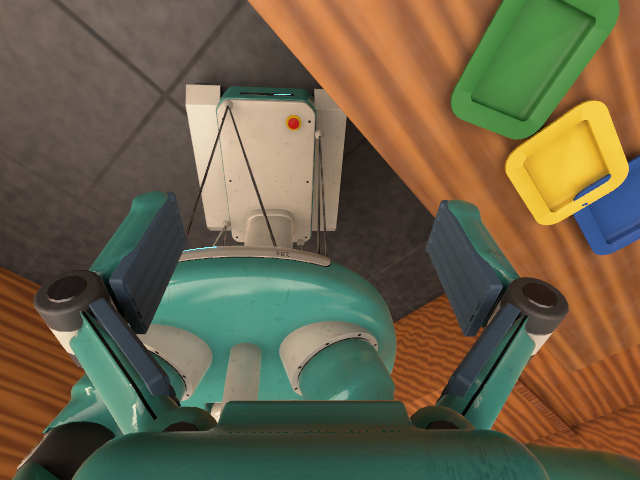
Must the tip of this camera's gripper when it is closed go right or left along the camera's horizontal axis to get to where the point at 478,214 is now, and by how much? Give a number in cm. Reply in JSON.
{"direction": "right", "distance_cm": 6.0}

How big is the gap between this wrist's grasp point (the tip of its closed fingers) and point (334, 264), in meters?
0.429

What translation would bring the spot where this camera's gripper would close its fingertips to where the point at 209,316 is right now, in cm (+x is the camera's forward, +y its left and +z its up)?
(39.0, 16.2, -12.2)

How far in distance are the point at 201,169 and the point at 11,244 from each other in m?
1.022

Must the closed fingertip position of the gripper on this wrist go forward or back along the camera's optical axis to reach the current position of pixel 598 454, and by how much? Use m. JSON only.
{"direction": "forward", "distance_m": 0.165}

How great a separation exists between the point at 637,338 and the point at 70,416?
52.41 inches

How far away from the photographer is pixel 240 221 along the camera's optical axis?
4.161ft

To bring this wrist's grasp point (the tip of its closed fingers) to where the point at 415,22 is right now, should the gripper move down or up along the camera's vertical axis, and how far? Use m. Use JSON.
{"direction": "up", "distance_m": 0.296}

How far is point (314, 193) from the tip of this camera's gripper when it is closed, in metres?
1.166

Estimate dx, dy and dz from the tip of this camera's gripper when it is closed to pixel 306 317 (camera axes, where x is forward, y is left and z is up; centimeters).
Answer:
(40.2, 1.7, -12.6)

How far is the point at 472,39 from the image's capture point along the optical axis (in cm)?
50.7

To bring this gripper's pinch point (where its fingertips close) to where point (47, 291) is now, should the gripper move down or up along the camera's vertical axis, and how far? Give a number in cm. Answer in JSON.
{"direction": "down", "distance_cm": 2.0}

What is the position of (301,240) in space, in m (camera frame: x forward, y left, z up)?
(1.327, 0.070, -0.002)

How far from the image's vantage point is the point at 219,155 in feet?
3.871

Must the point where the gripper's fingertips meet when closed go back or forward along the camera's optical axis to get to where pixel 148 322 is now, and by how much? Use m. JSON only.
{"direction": "back", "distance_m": 0.029}

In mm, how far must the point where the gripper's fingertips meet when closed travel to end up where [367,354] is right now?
432

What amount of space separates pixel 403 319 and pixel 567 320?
3.601 feet

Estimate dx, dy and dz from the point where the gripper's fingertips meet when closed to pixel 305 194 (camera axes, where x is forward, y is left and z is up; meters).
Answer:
(1.081, 0.046, 0.150)

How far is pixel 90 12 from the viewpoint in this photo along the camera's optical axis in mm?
1047

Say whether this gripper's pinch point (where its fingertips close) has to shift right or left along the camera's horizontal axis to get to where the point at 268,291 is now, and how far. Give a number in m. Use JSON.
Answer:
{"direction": "left", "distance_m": 0.071}
